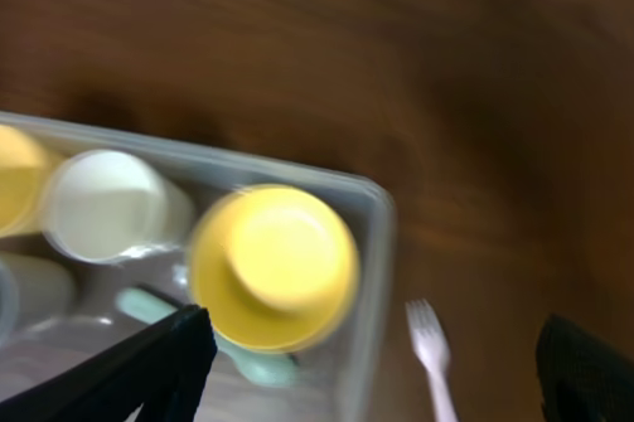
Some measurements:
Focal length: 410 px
<question>Using the usual image convention with the origin at the top-left corner, which has a greater row index: the fork @ (x=430, y=345) or the yellow cup @ (x=13, y=164)?</question>
<answer>the fork</answer>
<question>After mirroring the image top-to-bottom, is the fork @ (x=430, y=345) on the right or left side?</question>
<answer>right</answer>
<question>Does the yellow cup @ (x=13, y=164) fall inside the left half of the frame?</question>
<answer>yes</answer>
<question>A crop window starts centred on the image; to bring it closer to the yellow cup @ (x=13, y=164), should it slide left or right?</question>
<answer>left</answer>
